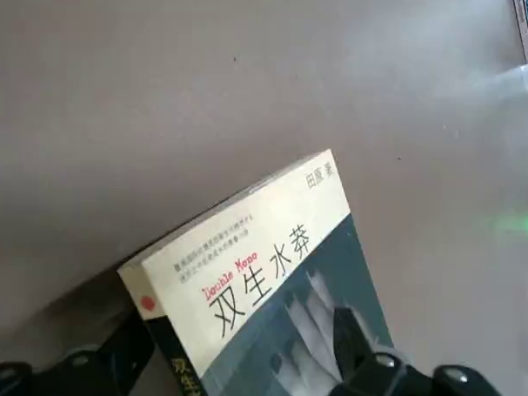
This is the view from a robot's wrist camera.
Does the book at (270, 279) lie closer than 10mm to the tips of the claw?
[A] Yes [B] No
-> B
